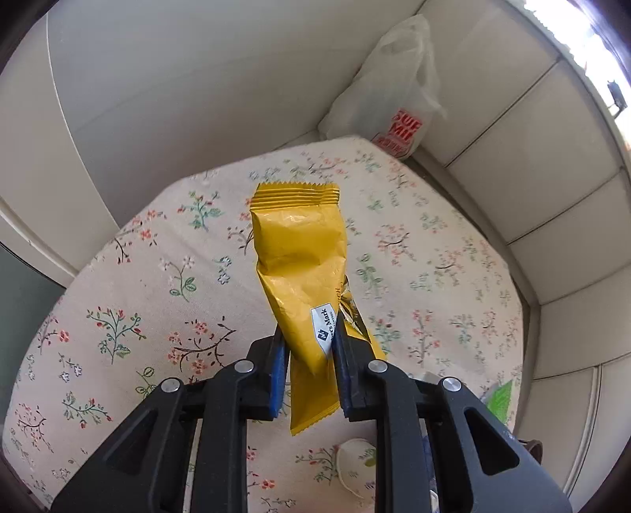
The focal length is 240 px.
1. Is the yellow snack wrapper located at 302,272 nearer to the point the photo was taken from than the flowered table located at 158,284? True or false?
True
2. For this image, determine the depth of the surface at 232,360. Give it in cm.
16.3 cm
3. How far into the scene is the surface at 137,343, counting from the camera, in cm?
14.0 cm
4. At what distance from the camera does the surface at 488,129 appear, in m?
0.525 m
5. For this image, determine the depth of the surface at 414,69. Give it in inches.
16.2 in
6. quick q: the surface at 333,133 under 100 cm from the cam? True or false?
True
